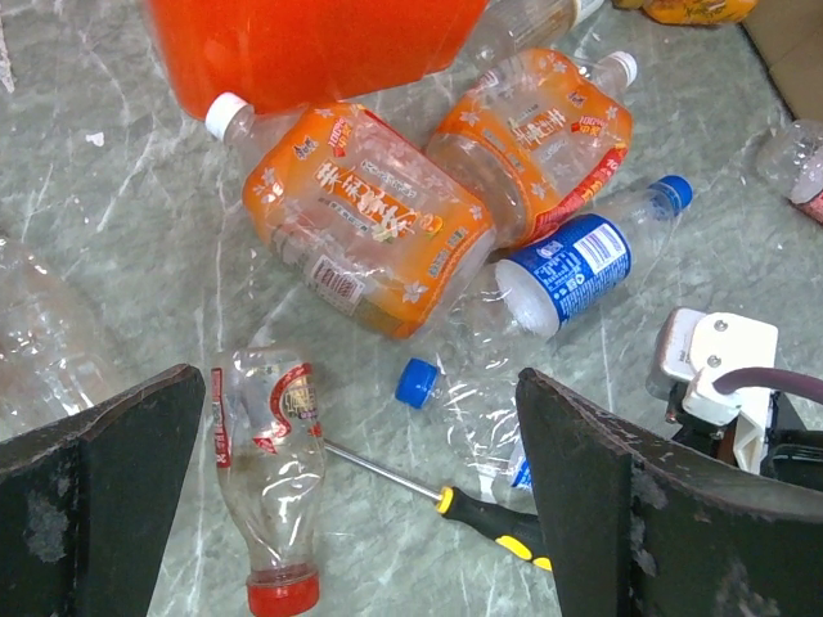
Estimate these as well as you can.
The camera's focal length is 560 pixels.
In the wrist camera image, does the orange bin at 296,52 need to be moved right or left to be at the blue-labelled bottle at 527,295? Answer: right
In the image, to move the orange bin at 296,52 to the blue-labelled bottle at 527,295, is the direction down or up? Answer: down
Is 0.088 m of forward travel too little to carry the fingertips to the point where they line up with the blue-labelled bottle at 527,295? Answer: yes
